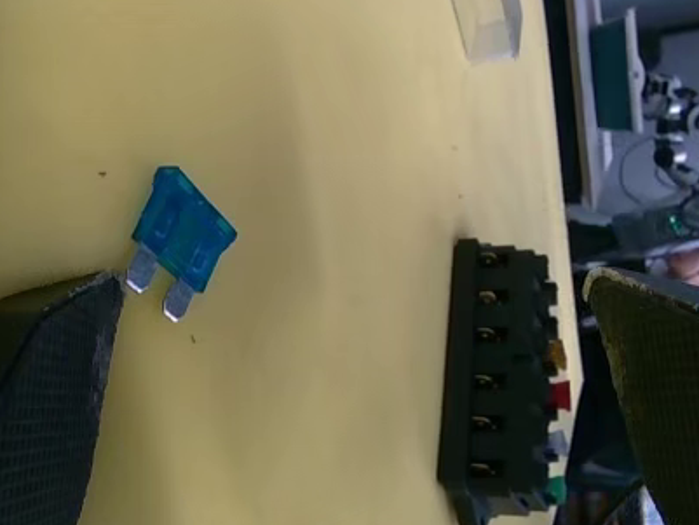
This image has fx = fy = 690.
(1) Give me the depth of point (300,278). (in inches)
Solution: 5.9 inches.
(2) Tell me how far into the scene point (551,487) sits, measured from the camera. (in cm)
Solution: 23.3 centimetres.
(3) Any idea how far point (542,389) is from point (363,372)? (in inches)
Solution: 3.3 inches.
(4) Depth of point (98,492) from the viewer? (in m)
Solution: 0.091 metres.
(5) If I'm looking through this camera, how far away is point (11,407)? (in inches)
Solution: 2.4 inches.
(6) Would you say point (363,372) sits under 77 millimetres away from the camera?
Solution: Nope.
